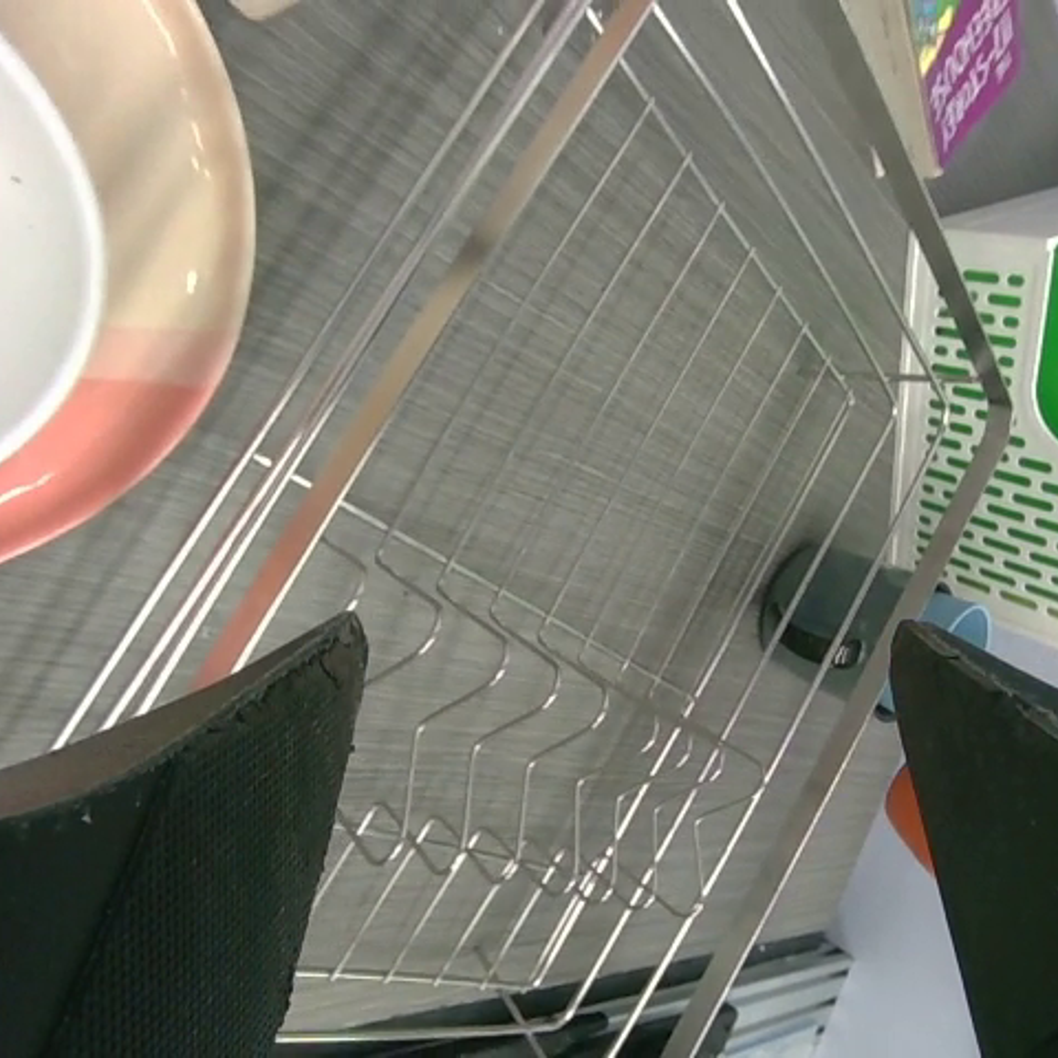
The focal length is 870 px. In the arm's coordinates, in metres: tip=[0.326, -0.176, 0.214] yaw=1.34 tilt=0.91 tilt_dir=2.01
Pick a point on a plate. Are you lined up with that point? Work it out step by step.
Plate: pixel (71, 503)
Where the gripper would land if lowered straight down: (208, 439)
Error right in the picture ≈ -0.043 m
Error up in the picture ≈ -0.009 m
Picture right, in the arm's axes = (cos(yaw), sin(yaw)) = (cos(1.34), sin(1.34)) = (0.229, 0.973)
Picture up, in the arm's axes = (-sin(yaw), cos(yaw)) = (-0.973, 0.229)
Move = error right × picture right + error up × picture up = -0.043 × (0.229, 0.973) + (-0.009) × (-0.973, 0.229) = (-0.001, -0.044) m
Goal = tip + move = (0.326, -0.176) + (-0.001, -0.044) = (0.325, -0.220) m
Length of the move = √((-0.001)² + (-0.044)²) = 0.044 m
Lined up (within 0.02 m)? 0.044 ≥ 0.02, so no
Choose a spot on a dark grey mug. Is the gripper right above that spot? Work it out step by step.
Dark grey mug: pixel (832, 616)
Where the gripper would land if lowered straight down: (208, 439)
Error right in the picture ≈ 0.284 m
Error up in the picture ≈ -0.142 m
Picture right, in the arm's axes = (cos(yaw), sin(yaw)) = (cos(1.34), sin(1.34)) = (0.229, 0.973)
Picture up, in the arm's axes = (-sin(yaw), cos(yaw)) = (-0.973, 0.229)
Move = error right × picture right + error up × picture up = 0.284 × (0.229, 0.973) + (-0.142) × (-0.973, 0.229) = (0.203, 0.244) m
Goal = tip + move = (0.326, -0.176) + (0.203, 0.244) = (0.529, 0.068) m
Length of the move = √(0.203² + 0.244²) = 0.317 m
Lined up (within 0.02 m)? 0.317 ≥ 0.02, so no
